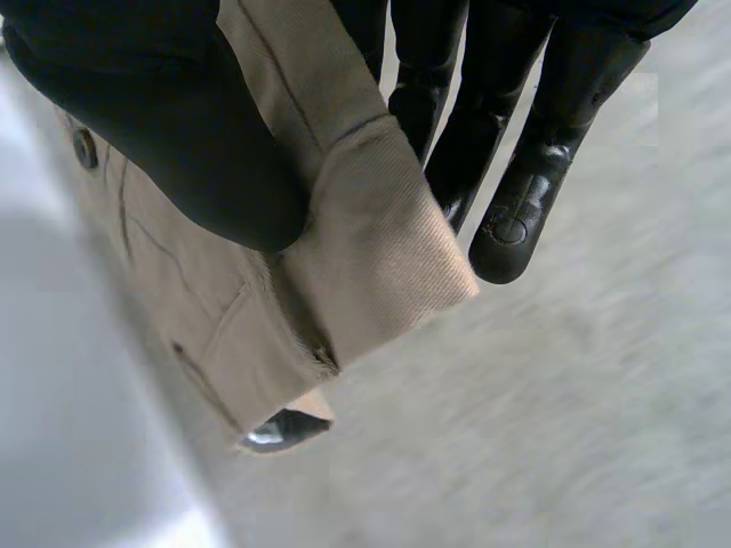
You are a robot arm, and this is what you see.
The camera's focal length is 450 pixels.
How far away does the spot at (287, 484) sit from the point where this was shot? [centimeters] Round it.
Somewhere near 61 cm.
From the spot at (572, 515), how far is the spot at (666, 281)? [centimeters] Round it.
33 cm
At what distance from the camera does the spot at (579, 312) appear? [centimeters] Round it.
Approximately 61 cm.
